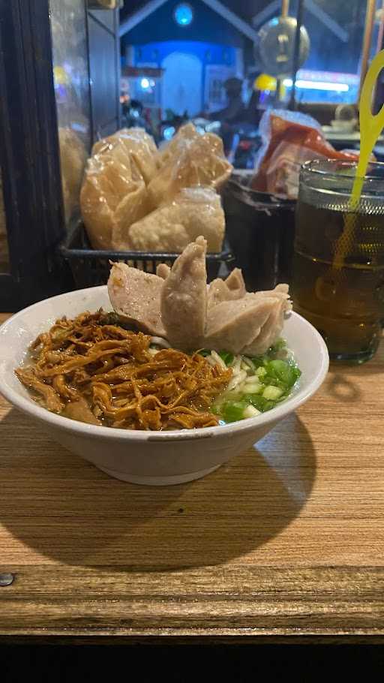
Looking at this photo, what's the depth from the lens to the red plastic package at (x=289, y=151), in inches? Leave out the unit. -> 31
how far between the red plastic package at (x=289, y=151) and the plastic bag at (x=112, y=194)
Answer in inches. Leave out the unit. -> 7
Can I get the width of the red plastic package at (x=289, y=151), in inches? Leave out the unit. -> 4
